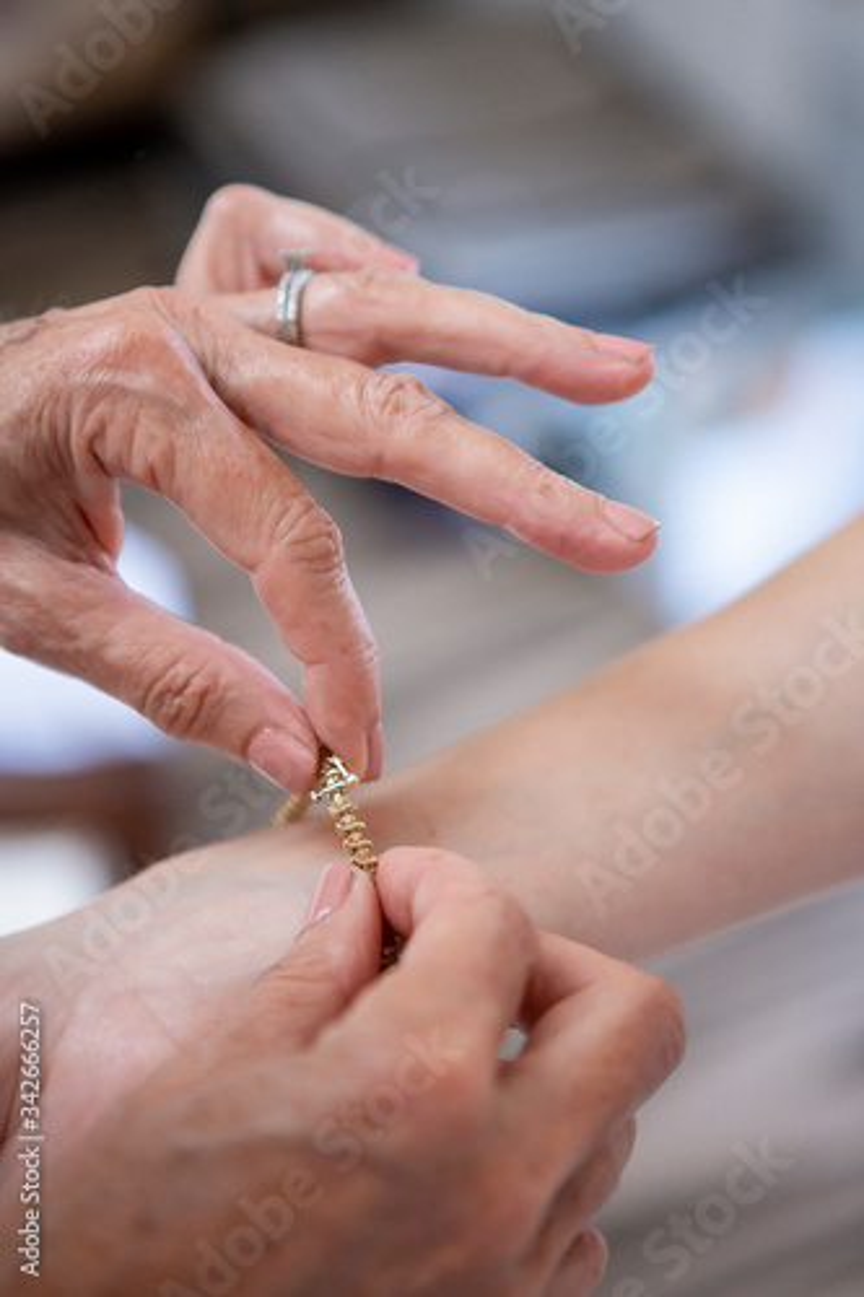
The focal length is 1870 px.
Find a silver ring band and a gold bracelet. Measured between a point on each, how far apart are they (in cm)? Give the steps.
Silver ring band: at (291, 297), depth ≈ 37.6 cm
Gold bracelet: at (343, 828), depth ≈ 34.5 cm
Difference across the image ≈ 10.4 cm
Depth difference = 37.6 - 34.5 = 3.1 cm
Distance = √(difference across the image² + depth difference²) = √(10.4² + 3.1²) = 10.9 cm
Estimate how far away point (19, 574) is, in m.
0.34
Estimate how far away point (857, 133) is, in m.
0.53
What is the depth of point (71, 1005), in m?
0.33
